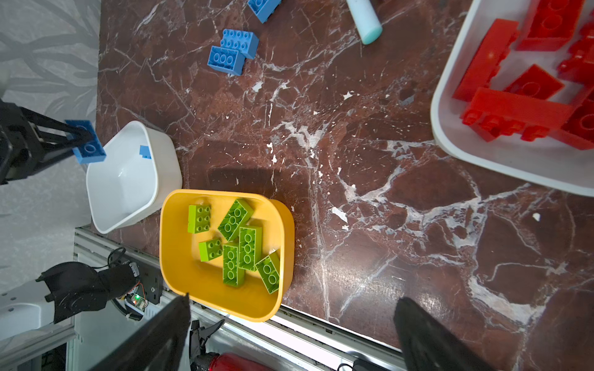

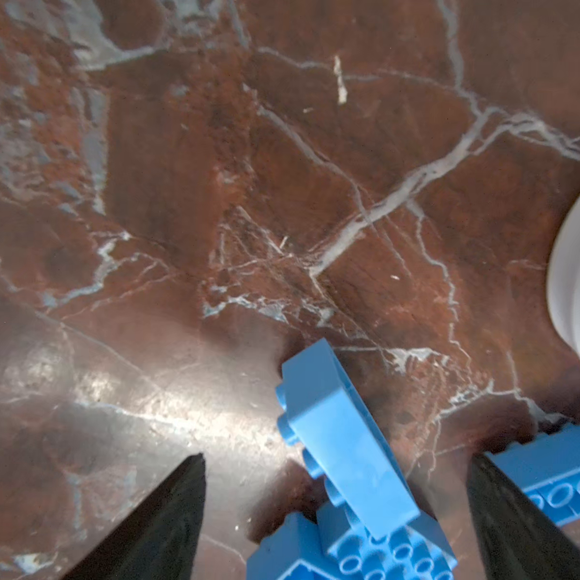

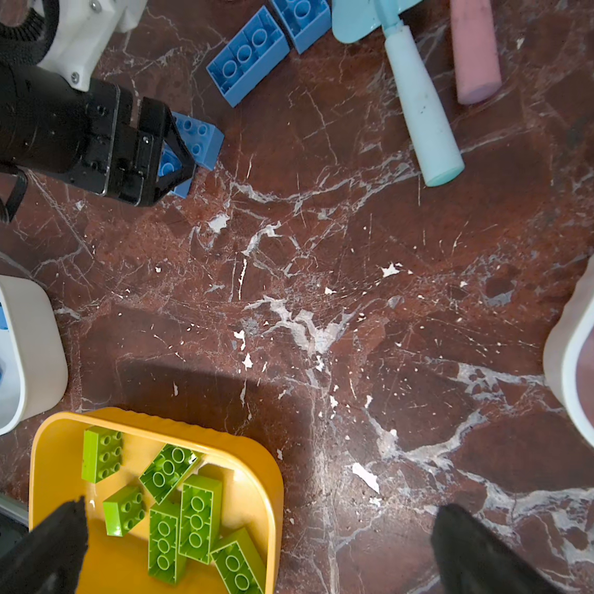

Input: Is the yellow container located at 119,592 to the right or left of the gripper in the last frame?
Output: left
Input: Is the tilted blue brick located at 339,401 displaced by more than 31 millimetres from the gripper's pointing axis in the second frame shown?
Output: no
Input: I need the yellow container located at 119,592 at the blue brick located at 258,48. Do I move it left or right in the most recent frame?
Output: right
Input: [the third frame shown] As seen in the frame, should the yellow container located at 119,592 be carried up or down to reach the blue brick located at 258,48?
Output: up
